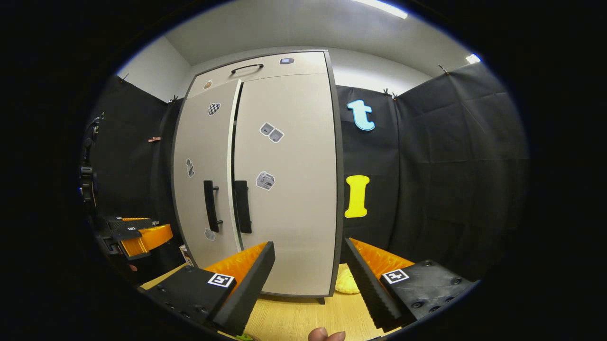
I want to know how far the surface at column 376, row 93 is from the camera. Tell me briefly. About 110.9 centimeters.
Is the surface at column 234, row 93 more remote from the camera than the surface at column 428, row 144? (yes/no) no
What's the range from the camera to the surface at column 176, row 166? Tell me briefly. About 39.6 centimeters.
